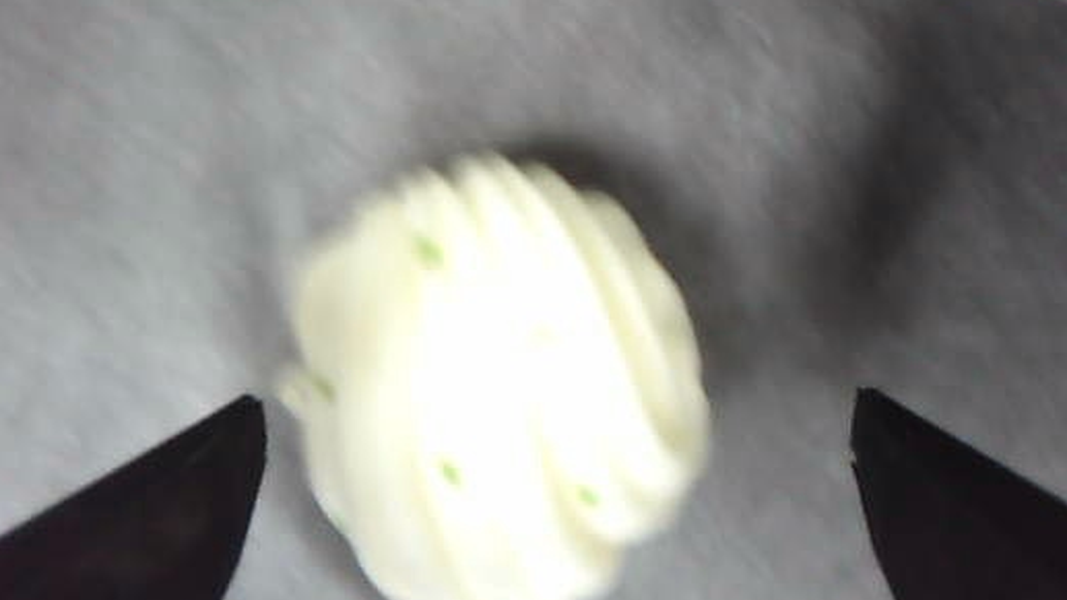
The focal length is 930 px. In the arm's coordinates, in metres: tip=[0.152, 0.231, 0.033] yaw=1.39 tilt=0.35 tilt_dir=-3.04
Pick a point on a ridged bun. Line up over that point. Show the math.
Ridged bun: pixel (498, 413)
Where the gripper would land: (566, 424)
Error right in the image ~ -0.007 m
Error up in the image ~ 0.004 m
Image right, in the arm's axes = (cos(yaw), sin(yaw)) = (cos(1.39), sin(1.39)) = (0.180, 0.984)
Image up, in the arm's axes = (-sin(yaw), cos(yaw)) = (-0.984, 0.180)
Move = error right * image right + error up * image up = -0.007 * (0.180, 0.984) + 0.004 * (-0.984, 0.180) = (-0.005, -0.006) m
New position = tip + move = (0.152, 0.231) + (-0.005, -0.006) = (0.147, 0.225) m
Distance to move = sqrt((-0.005)**2 + (-0.006)**2) = 0.008 m
Lined up to begin with (within 0.02 m)? 0.008 < 0.02, so yes
